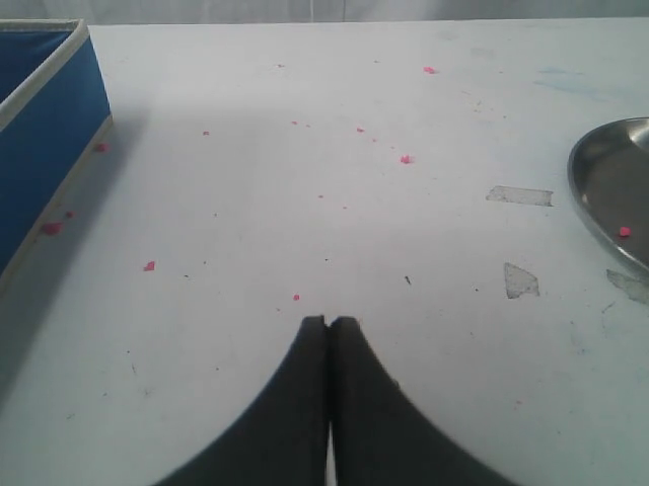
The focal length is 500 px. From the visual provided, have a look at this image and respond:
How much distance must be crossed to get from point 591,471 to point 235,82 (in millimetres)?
453

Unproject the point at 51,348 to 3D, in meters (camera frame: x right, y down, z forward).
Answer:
(-0.147, 0.070, 0.273)

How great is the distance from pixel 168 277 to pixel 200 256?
25 mm

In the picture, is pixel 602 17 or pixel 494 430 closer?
pixel 494 430

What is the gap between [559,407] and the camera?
0.262 metres

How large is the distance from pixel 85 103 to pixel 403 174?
10.45 inches

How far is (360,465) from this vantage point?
6.3 centimetres

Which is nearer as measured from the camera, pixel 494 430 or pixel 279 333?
pixel 494 430

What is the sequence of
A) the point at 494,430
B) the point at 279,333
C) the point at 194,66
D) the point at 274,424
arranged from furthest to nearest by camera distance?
the point at 194,66 → the point at 279,333 → the point at 494,430 → the point at 274,424

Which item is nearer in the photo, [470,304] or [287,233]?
[470,304]

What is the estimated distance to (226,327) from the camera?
28.9 cm

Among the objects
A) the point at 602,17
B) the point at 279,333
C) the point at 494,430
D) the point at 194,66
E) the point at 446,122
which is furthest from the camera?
the point at 602,17

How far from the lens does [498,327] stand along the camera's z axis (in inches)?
11.79

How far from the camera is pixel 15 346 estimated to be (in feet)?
0.897

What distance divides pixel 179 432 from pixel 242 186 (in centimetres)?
19.8

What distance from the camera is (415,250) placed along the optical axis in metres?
0.347

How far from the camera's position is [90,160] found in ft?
1.353

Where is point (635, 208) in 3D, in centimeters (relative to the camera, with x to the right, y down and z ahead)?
(24.2, -0.9, 39.1)

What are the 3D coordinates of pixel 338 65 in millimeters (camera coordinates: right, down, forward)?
(17, -177, 573)

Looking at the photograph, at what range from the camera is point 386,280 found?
0.323 metres

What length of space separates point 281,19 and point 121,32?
230 millimetres

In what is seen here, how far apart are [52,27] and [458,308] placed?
0.382 meters

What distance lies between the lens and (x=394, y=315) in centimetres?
30.2
